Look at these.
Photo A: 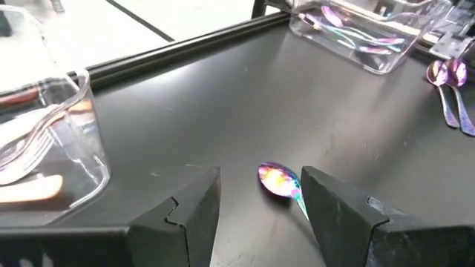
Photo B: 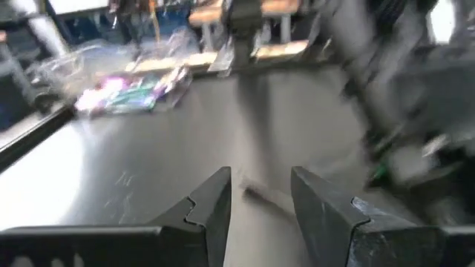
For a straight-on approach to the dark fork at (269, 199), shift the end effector 2 centimetres right and 9 centimetres down.
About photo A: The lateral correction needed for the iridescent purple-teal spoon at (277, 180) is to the right.
